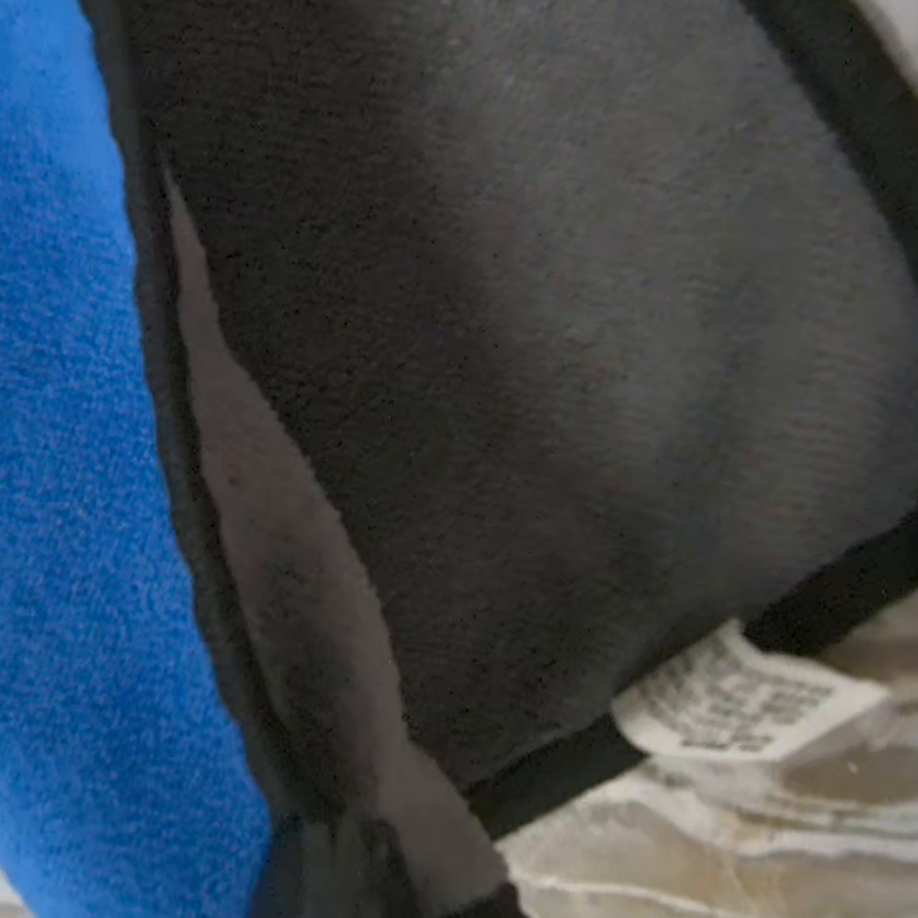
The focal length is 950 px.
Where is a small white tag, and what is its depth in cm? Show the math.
Position in the image: (729, 700)
Edges: (710, 635), (779, 758)
Apparent size = √((779 - 710)² + (758 - 635)²) = 141 px
Physical size ≈ 2.0 cm
Distance from the camera = focal length × physical size / apparent size = 950 × 2.0 / 141 = 13.5 cm
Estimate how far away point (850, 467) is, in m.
0.127
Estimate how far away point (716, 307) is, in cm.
12.8
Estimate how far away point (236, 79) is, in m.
0.138
